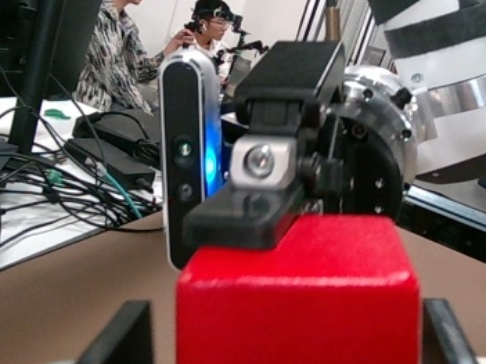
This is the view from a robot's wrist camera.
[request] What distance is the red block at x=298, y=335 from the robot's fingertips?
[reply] 47 mm away.
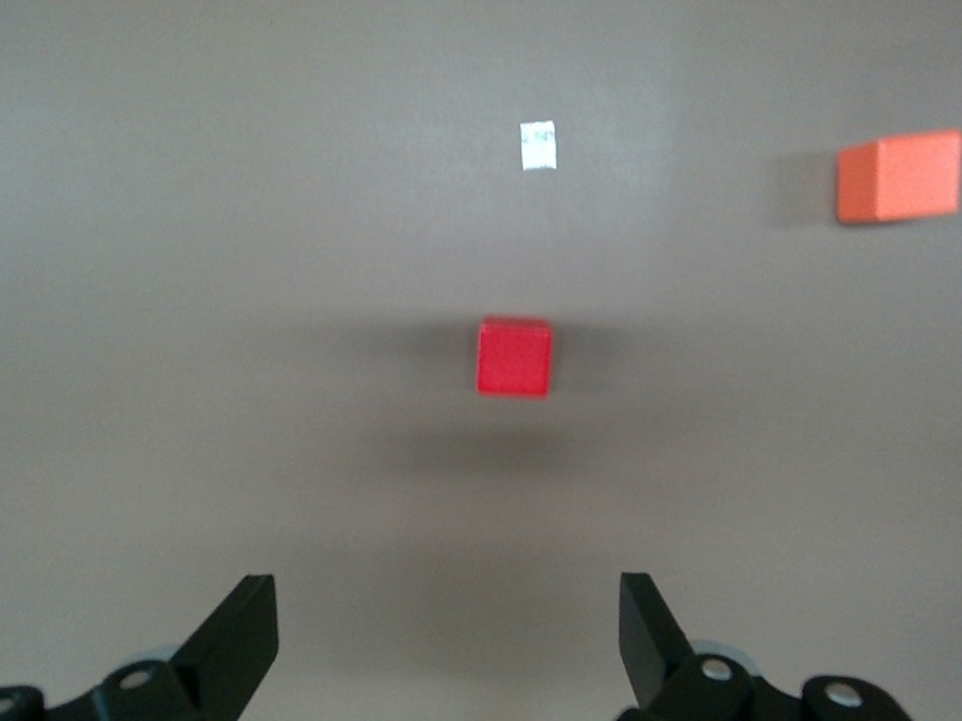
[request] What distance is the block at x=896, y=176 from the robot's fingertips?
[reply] 374 mm away.
